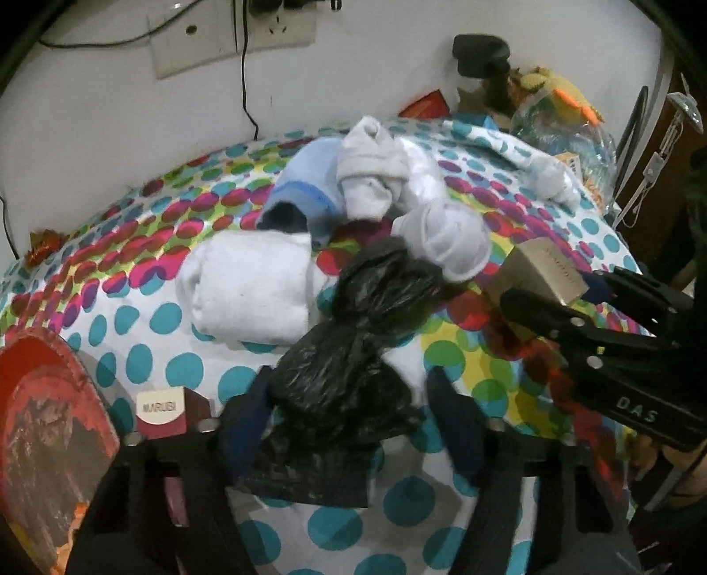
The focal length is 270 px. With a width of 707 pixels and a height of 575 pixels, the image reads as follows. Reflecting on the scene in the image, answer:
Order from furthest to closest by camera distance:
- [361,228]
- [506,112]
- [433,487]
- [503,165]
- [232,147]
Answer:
[506,112] > [503,165] > [232,147] > [361,228] > [433,487]

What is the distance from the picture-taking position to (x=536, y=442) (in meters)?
0.061

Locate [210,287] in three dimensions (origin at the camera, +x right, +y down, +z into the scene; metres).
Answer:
(-0.061, -0.006, 0.105)

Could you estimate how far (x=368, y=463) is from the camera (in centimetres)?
10.4

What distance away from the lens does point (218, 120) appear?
0.734 feet

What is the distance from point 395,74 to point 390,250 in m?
0.311

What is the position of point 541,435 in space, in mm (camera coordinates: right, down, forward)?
(107, 77, 113)

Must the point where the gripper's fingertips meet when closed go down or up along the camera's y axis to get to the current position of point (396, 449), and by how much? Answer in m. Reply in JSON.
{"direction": "down", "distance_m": 0.035}

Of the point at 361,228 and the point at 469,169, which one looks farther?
the point at 469,169

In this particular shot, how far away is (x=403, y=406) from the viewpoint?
3.85 inches

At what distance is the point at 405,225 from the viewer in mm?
146

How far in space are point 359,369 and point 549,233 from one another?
0.233 meters

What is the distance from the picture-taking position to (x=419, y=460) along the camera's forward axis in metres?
0.110

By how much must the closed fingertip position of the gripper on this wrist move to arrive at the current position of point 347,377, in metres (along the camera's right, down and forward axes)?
(-0.002, -0.006, -0.031)

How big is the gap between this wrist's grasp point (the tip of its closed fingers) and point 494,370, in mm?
81

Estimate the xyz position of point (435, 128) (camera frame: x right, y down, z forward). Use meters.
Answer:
(0.116, -0.240, 0.314)

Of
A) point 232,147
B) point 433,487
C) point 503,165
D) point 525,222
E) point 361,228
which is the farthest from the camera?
point 503,165

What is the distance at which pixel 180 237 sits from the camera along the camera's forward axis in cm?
17.9

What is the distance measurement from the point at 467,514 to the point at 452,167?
298 millimetres

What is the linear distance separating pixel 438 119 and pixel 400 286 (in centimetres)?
36.7

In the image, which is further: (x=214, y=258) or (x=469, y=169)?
(x=469, y=169)

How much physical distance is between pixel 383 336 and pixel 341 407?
1.43 inches

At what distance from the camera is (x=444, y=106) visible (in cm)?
32.6

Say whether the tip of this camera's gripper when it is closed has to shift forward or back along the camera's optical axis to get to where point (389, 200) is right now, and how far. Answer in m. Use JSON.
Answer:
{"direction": "forward", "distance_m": 0.031}

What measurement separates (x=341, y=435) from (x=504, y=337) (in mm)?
113

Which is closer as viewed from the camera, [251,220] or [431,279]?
[431,279]

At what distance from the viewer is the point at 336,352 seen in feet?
0.336
